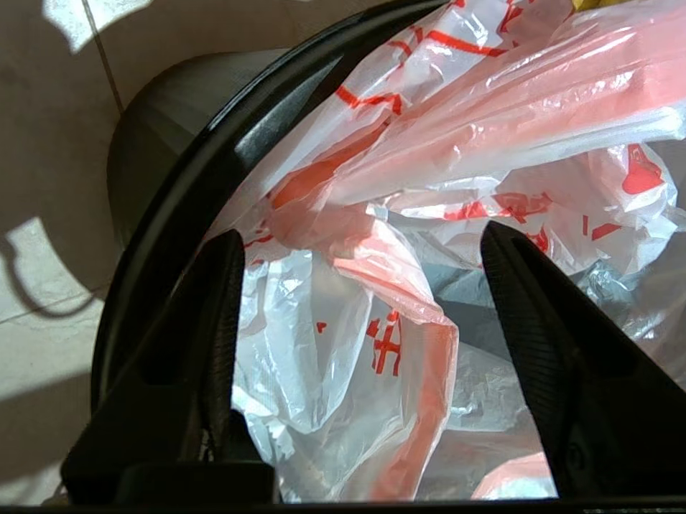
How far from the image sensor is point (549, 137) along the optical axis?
0.431 ft

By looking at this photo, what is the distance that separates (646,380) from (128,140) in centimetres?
32.4

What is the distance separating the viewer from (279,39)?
0.382 meters

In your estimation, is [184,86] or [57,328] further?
[57,328]

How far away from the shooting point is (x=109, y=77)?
33.0 cm

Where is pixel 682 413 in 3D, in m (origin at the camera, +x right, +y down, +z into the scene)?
(0.054, 0.025, 0.077)

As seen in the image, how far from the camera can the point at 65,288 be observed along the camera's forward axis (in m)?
0.361

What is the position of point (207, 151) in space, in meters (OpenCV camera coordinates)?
(-0.034, -0.027, 0.116)

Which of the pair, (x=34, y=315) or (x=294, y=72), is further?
(x=34, y=315)

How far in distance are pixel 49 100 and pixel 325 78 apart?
28.2 cm

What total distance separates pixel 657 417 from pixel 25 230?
38.5 cm

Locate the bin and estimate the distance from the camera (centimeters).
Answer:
[163,235], 11.7 centimeters

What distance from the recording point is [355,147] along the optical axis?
12.2cm

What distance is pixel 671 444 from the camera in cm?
7.2

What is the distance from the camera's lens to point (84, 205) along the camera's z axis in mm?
350

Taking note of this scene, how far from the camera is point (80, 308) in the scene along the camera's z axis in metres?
0.373

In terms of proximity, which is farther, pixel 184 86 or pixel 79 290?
pixel 79 290

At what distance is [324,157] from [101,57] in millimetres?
284
